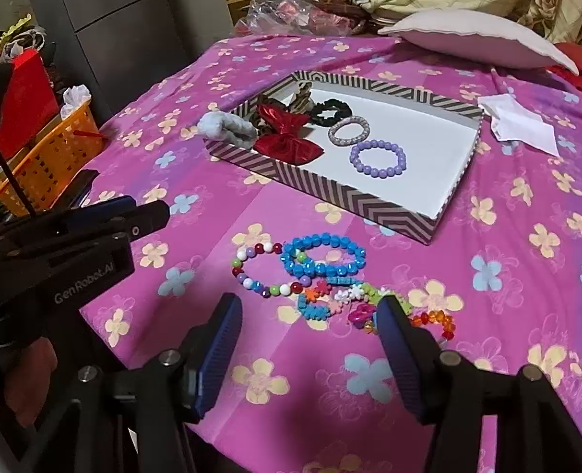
Pick the farther one: point (132, 175) or point (501, 291). Farther: point (132, 175)
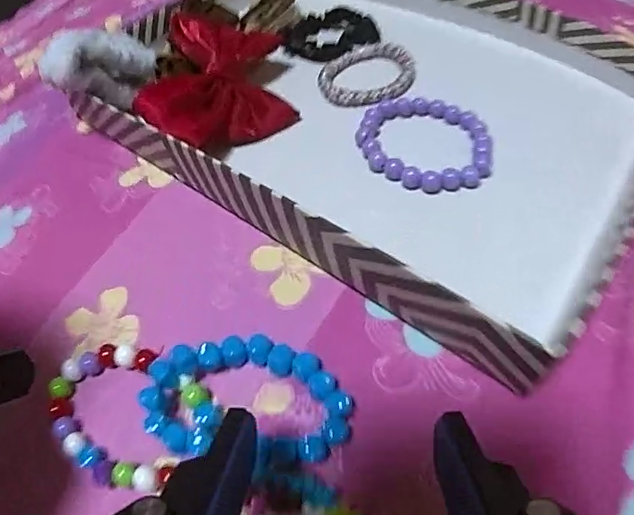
Pick the farther one: the black scrunchie at (330, 28) or the pale fluffy scrunchie at (97, 70). Farther: the black scrunchie
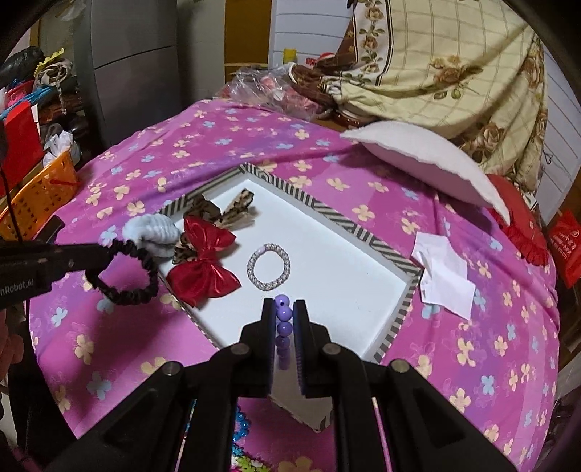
Pick the farther one: the pale cushion at (418, 163) or the white scrunchie at (154, 232). Farther: the pale cushion
